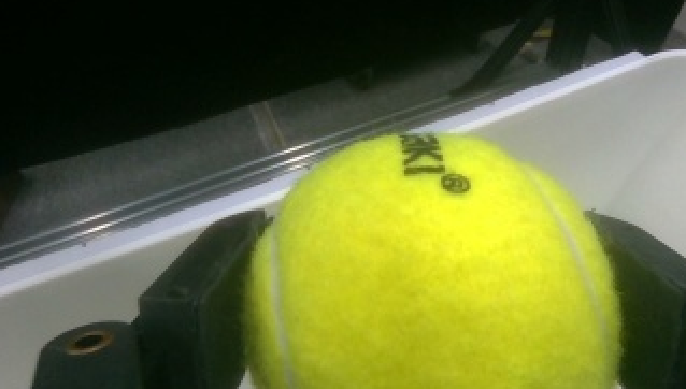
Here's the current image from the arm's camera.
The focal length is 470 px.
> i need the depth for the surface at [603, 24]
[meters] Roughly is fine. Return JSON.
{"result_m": 1.24}
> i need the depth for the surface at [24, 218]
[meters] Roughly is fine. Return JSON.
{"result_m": 1.21}
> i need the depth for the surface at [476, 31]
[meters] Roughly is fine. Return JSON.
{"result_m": 1.28}
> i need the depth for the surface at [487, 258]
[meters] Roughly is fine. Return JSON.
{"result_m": 0.05}
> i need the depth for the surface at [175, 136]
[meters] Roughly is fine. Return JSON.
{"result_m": 1.36}
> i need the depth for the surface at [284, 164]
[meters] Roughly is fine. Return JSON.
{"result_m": 1.24}
